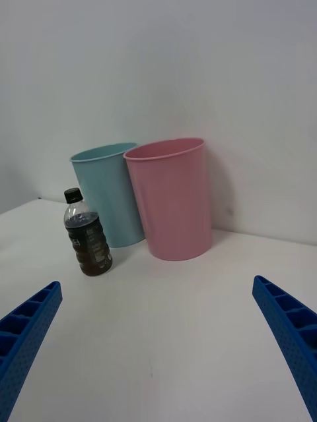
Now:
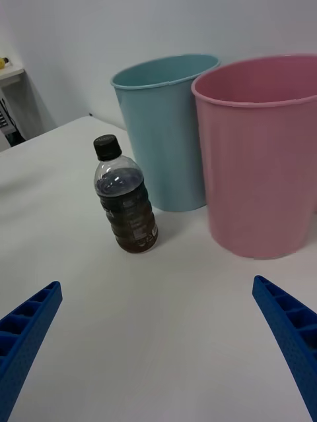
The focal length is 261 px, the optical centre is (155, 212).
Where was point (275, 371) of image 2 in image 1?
[203, 312]
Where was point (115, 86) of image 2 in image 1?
[73, 161]
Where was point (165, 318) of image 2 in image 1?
[126, 306]
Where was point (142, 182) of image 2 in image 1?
[98, 218]
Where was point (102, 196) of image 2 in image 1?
[70, 229]
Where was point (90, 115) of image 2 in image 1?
[39, 198]
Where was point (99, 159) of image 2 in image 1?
[67, 202]
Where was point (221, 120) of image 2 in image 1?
[142, 169]
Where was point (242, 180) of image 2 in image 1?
[161, 203]
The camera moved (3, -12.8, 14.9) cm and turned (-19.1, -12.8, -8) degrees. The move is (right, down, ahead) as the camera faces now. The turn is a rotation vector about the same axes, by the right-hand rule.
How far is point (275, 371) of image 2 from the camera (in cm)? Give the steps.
Match in image 1: (203, 312)
Lens distortion: small
Corrected for the turn = (203, 312) rotated by (19.1, 12.8, 8) degrees = (253, 233)
Disparity in y = 233 - 371 = -138 px
Pixels from centre = 233 - 212 = 21 px
Depth = (focal length * move down - pixels from centre * move ahead) / disparity = (261 * (-12.8) - 21 * 14.9) / (-138) = (-3340.8 - 312.9) / (-138) = -3653.7 / (-138) = 26.5 cm
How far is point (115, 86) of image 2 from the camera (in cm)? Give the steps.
Match in image 1: (73, 161)
Lens distortion: small
Corrected for the turn = (73, 161) rotated by (19.1, 12.8, 8) degrees = (142, 57)
Disparity in y = 57 - 86 = -29 px
Pixels from centre = 57 - 212 = -155 px
Depth = (focal length * move down - pixels from centre * move ahead) / disparity = (261 * (-12.8) - (-155) * 14.9) / (-29) = (-3340.8 - (-2309.5)) / (-29) = -1031.3 / (-29) = 35.6 cm
